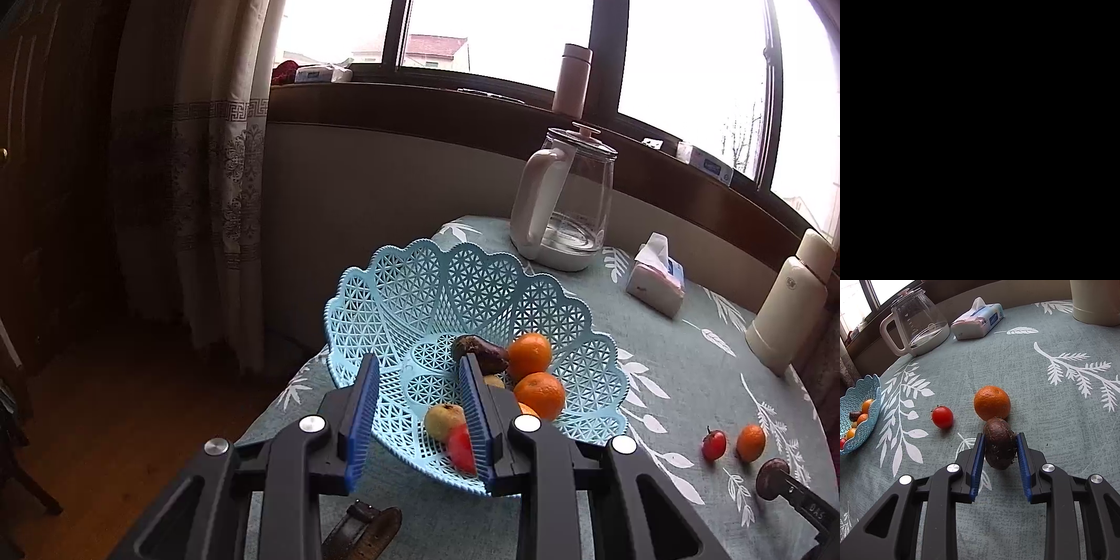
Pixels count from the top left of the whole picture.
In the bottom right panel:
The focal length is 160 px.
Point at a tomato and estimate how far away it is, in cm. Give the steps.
Pixel: (942, 417)
Opposite edges: (942, 405), (942, 429)
Span in pixels = 429 - 405 = 24 px
Real span ~ 2.9 cm
Distance from the camera = focal length * real span / span in pixels = 160 * 2.9 / 24 = 19.3 cm
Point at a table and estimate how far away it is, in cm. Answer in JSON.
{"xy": [1080, 407], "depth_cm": 15.5}
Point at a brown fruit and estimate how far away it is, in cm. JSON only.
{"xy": [999, 446], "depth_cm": 10.9}
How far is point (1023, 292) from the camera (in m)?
0.49
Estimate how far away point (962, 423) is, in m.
0.19
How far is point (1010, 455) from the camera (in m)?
0.11
